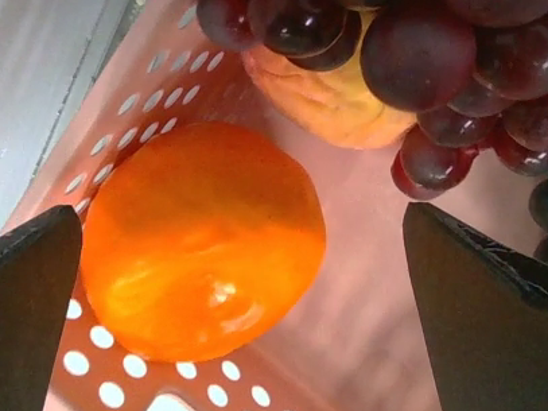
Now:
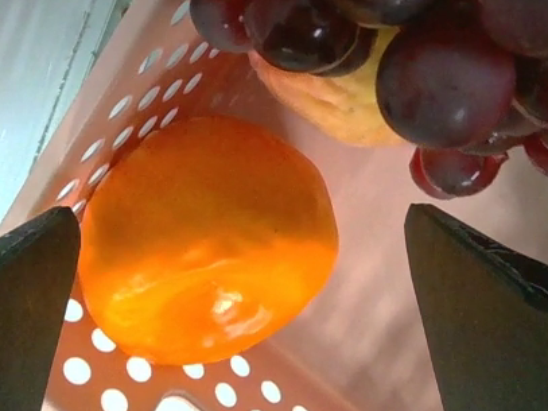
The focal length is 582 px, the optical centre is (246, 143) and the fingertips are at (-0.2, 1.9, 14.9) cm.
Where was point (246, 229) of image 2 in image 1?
[242, 214]
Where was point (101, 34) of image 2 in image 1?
[101, 59]
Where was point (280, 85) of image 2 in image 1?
[274, 86]
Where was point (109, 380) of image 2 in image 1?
[107, 374]
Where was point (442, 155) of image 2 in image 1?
[419, 148]
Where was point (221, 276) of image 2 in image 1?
[218, 262]
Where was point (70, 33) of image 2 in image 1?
[71, 59]
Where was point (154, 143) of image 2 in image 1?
[156, 142]
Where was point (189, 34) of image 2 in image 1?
[193, 38]
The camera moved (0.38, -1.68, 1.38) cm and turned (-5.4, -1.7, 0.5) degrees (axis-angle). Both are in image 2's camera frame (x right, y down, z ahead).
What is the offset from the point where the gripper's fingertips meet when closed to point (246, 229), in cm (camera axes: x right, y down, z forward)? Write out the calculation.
Same point in image 1: (242, 214)
Lens distortion: small
Without the rotation = (242, 214) rotated by (5.4, 1.7, -0.5) degrees = (260, 159)
Disparity in y = 159 - 229 = -70 px
Pixels from centre = 159 - 143 = 16 px
Depth = (focal length · move down - pixels from centre · move ahead) / disparity = (582 · (-1.68) - 16 · 1.38) / (-70) = (-977.76 - 22.08) / (-70) = -999.84 / (-70) = 14.3 cm
Right of the camera = (x - centre x) · depth / focal length = (246 - 246) · 14.3 / 582 = 0.0 cm
Down from the camera = (y - centre y) · depth / focal length = (229 - 143) · 14.3 / 582 = 2.1 cm
From the fingertips = (right, down, depth) - fingertips = (0.0, 2.1, 14.3) - (-0.2, 1.9, 14.9) = (0.2, 0.2, -0.6) cm
Between the fingers? yes
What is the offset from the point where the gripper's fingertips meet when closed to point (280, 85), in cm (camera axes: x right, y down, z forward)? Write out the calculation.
Same point in image 1: (274, 86)
Lens distortion: small
Without the rotation = (274, 86) rotated by (5.4, 1.7, -0.5) degrees = (291, 29)
Disparity in y = 29 - 85 = -56 px
Pixels from centre = 29 - 143 = -114 px
Depth = (focal length · move down - pixels from centre · move ahead) / disparity = (582 · (-1.68) - (-114) · 1.38) / (-56) = (-977.76 - (-157.32)) / (-56) = -820.44 / (-56) = 14.7 cm
Right of the camera = (x - centre x) · depth / focal length = (280 - 246) · 14.7 / 582 = 0.9 cm
Down from the camera = (y - centre y) · depth / focal length = (85 - 143) · 14.7 / 582 = -1.5 cm
From the fingertips = (right, down, depth) - fingertips = (0.9, -1.5, 14.7) - (-0.2, 1.9, 14.9) = (1.1, -3.4, -0.2) cm
Between the fingers? no
